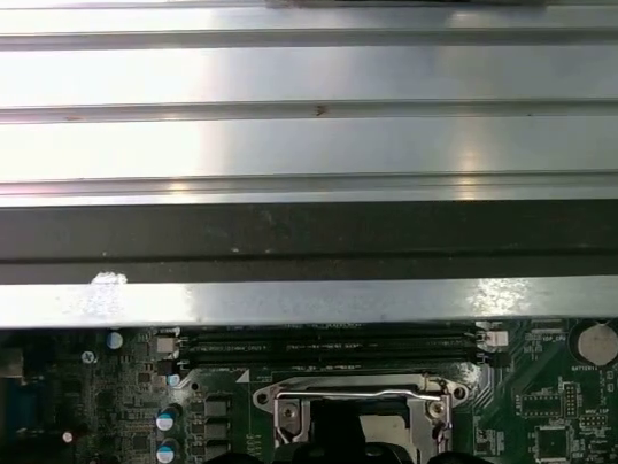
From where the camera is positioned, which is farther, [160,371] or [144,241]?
[160,371]

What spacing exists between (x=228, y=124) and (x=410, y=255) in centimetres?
19.9

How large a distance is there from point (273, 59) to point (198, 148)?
64 millimetres

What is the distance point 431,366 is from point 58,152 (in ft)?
0.728

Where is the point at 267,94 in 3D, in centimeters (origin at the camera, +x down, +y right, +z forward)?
(-7.4, -2.3, 25.0)

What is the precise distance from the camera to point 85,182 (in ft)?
0.798

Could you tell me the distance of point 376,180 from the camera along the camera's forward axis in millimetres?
250

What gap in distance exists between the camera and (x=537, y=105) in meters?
0.254

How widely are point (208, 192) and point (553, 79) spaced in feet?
0.657

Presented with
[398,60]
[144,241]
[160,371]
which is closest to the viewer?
[144,241]

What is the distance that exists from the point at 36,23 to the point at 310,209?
0.834 ft

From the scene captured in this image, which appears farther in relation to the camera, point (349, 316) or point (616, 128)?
point (616, 128)

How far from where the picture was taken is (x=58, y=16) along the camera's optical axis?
24.7 centimetres

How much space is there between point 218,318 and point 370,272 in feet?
0.079

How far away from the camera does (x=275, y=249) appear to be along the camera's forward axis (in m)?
0.069

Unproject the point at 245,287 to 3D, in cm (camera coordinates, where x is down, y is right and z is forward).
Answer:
(0.8, -1.0, 6.9)

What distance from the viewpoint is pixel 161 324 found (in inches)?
2.72

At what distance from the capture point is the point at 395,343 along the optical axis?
21.4 cm

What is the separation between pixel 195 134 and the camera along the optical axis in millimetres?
248

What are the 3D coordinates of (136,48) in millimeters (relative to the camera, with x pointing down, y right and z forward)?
(-99, -94, 248)

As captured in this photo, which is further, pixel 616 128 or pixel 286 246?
pixel 616 128

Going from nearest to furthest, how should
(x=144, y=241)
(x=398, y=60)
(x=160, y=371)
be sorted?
(x=144, y=241)
(x=160, y=371)
(x=398, y=60)

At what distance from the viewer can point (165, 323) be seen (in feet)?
0.226
